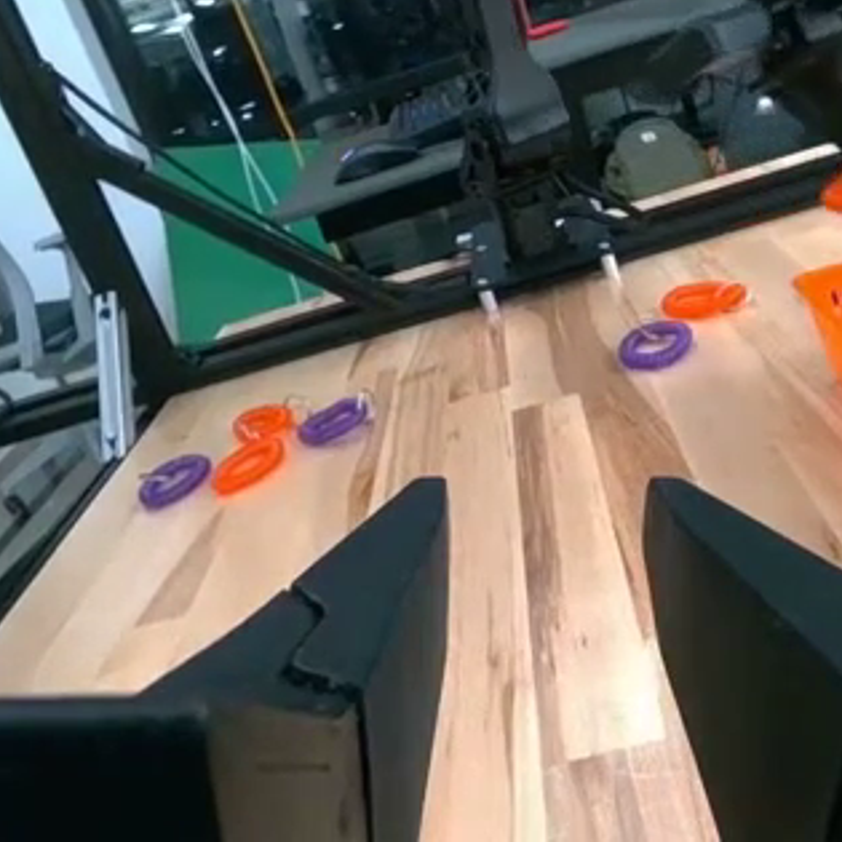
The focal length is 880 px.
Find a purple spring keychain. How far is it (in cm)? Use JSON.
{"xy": [656, 346], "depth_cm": 56.2}
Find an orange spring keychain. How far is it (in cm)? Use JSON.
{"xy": [257, 458], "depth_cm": 58.9}
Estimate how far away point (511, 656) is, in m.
0.350
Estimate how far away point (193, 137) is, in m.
3.178
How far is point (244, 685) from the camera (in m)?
0.059
